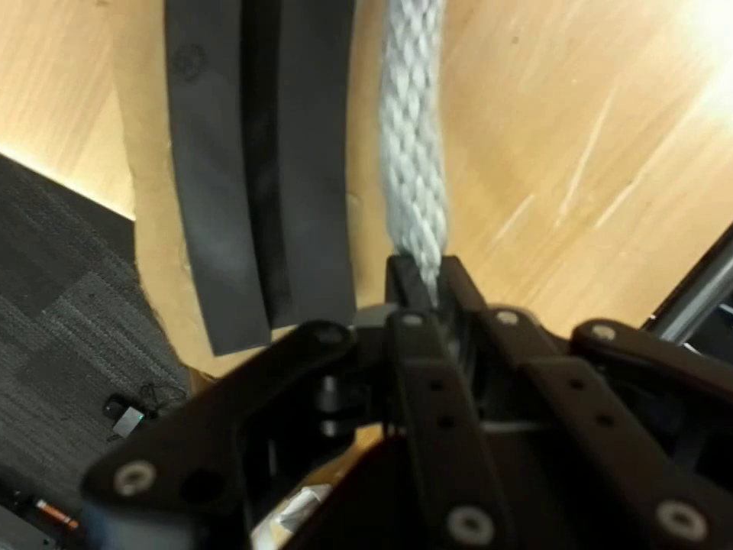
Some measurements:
> Determine the distance from the spot at pixel [629, 434] to the spot at pixel [564, 236]. Use centimeters.
About 26.4 cm.
> The spot at pixel [137, 134] or the spot at pixel [439, 503]: which one is nearer the camera?
The spot at pixel [439, 503].
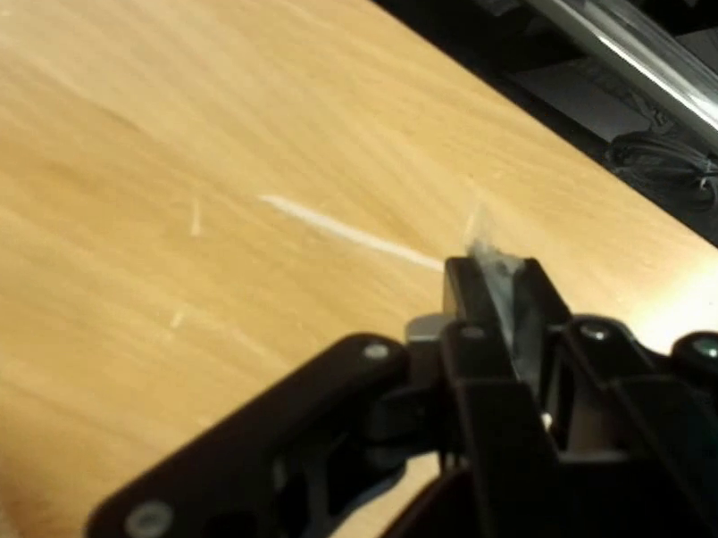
> Determine the distance from the spot at pixel [118, 50] to the spot at pixel [164, 485]. Use centimeters.
About 16.0 cm.
> The spot at pixel [164, 485] or the spot at pixel [576, 32]: which one is nearer the camera?
The spot at pixel [164, 485].
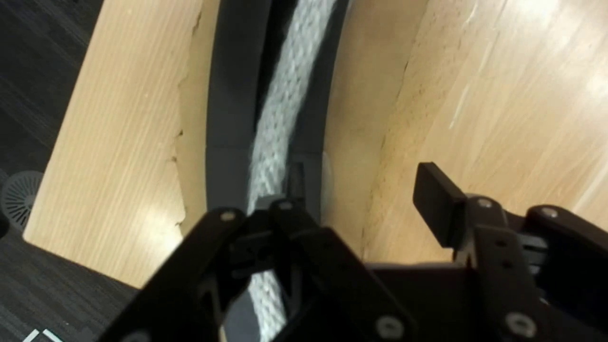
> Determine the distance from the spot at pixel [551, 315] to the spot at pixel [58, 324]. Use centimeters.
About 165.2 cm.
> The spot at pixel [551, 315] or the spot at pixel [23, 270]: which one is nearer the camera?
The spot at pixel [551, 315].
